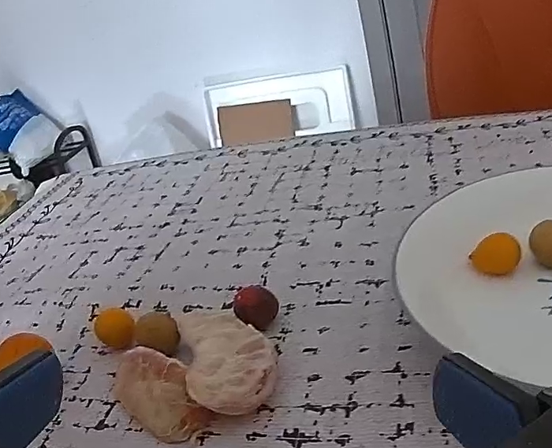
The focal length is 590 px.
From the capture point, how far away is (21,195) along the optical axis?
1.965 meters

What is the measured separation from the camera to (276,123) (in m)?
1.839

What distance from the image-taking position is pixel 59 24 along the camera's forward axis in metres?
1.859

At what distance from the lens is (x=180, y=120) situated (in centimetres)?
195.6

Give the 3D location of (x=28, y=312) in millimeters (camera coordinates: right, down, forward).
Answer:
(-173, 63, 385)

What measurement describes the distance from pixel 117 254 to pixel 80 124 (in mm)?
1724

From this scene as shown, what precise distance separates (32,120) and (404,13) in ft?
4.274

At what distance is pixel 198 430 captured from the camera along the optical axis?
0.266 meters

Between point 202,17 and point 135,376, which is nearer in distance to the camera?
point 135,376

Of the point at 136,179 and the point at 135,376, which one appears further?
the point at 136,179

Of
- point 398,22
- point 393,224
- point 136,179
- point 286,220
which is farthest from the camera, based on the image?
point 398,22

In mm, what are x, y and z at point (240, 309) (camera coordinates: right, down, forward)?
(-19, 48, 324)

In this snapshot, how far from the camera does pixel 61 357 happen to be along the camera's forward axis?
342mm

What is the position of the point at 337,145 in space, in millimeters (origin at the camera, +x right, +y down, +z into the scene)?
(60, -77, 570)

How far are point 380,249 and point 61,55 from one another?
1.851 metres

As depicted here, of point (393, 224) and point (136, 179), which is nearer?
point (393, 224)

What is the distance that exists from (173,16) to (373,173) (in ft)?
4.927

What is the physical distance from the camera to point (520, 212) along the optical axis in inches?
13.38

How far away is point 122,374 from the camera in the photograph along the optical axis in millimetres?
299

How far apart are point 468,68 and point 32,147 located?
1583 millimetres

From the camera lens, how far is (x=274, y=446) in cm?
24.9

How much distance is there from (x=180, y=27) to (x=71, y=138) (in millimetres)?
563

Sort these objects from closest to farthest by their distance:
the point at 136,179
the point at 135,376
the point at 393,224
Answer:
the point at 135,376 → the point at 393,224 → the point at 136,179
